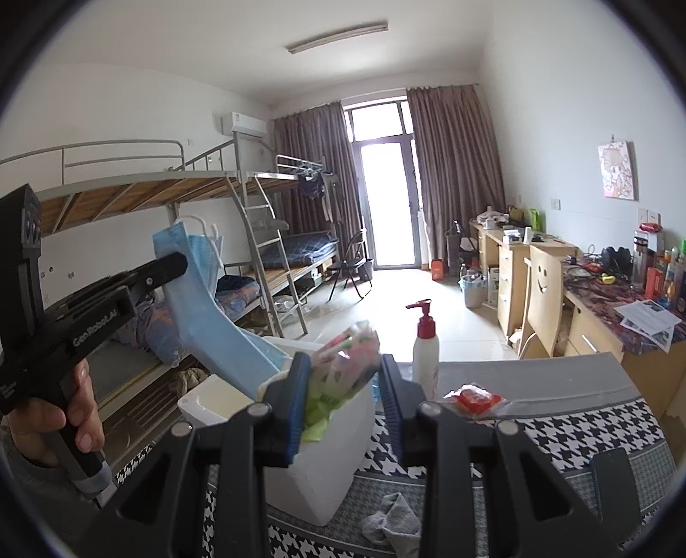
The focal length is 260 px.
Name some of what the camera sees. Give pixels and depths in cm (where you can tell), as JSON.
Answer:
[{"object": "white foam box", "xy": [317, 472], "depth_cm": 20.0}, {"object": "red packet", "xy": [473, 399], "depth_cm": 36.2}, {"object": "soft printed plastic packet", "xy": [343, 365], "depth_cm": 10.4}, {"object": "grey sock", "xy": [392, 521]}, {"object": "houndstooth cloth", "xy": [557, 434]}, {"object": "pump bottle", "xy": [425, 343], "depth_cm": 34.1}]

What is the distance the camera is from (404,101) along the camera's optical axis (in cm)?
306.1

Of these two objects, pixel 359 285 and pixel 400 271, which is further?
pixel 400 271

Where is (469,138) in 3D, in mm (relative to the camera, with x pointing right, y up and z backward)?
(1729, 2117, -2857)

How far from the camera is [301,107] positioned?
3.38 meters

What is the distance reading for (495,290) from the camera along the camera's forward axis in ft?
7.31

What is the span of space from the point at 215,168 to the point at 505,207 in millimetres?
3762

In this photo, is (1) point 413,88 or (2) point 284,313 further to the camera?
(1) point 413,88

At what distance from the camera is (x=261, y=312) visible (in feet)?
8.05

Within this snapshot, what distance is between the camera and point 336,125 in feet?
10.95

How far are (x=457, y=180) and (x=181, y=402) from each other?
375.9cm

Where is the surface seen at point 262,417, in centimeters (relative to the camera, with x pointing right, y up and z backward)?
(-2.5, -3.8, -7.1)

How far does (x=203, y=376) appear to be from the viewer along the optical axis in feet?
5.14

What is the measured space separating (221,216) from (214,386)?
309.0 centimetres

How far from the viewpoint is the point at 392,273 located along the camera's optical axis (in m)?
3.81

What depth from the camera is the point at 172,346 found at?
1.14m

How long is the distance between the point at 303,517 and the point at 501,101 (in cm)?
362.1

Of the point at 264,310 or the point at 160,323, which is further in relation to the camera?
the point at 264,310
